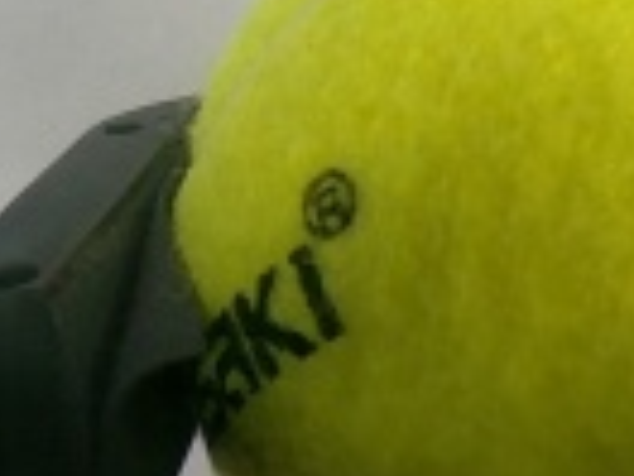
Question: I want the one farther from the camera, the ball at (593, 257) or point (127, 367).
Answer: Point (127, 367).

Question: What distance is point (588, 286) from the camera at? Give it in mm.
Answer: 54mm.

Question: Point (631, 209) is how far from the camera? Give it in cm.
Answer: 5.3cm.

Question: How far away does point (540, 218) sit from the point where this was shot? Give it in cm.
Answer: 5.4cm.

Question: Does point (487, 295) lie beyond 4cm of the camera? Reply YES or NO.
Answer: YES.

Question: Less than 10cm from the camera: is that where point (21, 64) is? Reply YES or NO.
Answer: NO.

